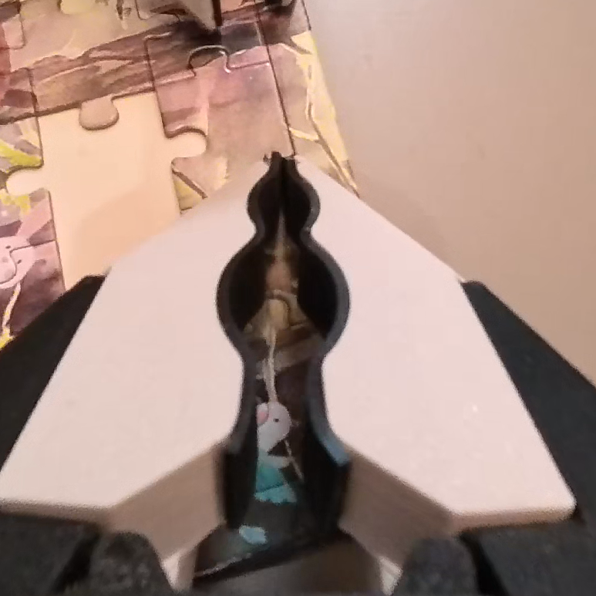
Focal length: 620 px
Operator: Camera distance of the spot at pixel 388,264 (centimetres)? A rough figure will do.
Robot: 10 cm
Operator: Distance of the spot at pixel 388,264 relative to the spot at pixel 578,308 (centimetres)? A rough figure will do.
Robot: 8 cm
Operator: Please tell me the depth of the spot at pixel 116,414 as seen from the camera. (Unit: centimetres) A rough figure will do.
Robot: 8 cm
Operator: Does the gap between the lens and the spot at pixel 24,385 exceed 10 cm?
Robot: No
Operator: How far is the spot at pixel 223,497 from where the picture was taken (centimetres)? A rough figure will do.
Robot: 8 cm
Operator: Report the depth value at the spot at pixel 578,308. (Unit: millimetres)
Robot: 154 mm
